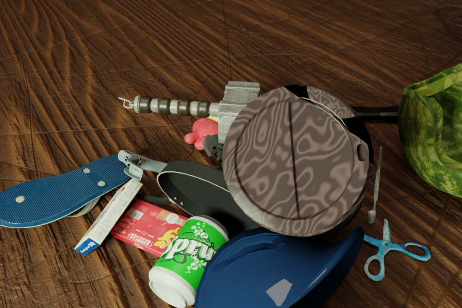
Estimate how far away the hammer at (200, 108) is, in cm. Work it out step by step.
Edge pixels: (125, 108), (260, 87)
True size across the line of sight ≈ 30.5 cm
Size in pixels = √((260 − 125)² + (108 − 87)²) = 137 px
Focal length ≈ 400 px
Depth = focal length × true size ÷ size in pixels = 400 × 30.5 ÷ 137 = 89.1 cm
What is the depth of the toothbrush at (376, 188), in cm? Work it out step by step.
Edge pixels: (382, 149), (370, 224)
True size across the line of sight ≈ 13.4 cm
Size in pixels = √((382 − 370)² + (224 − 149)²) = 76 px
Depth = focal length × true size ÷ size in pixels = 400 × 13.4 ÷ 76 = 70.5 cm
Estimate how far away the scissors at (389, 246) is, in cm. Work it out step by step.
Edge pixels: (364, 273), (426, 247)
True size across the line of sight ≈ 11.9 cm
Size in pixels = √((426 − 364)² + (273 − 247)²) = 67 px
Depth = focal length × true size ÷ size in pixels = 400 × 11.9 ÷ 67 = 71.0 cm
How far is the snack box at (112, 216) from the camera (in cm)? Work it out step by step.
Edge pixels: (136, 180), (81, 254)
True size across the line of sight ≈ 17.5 cm
Size in pixels = √((136 − 81)² + (254 − 180)²) = 92 px
Depth = focal length × true size ÷ size in pixels = 400 × 17.5 ÷ 92 = 76.1 cm
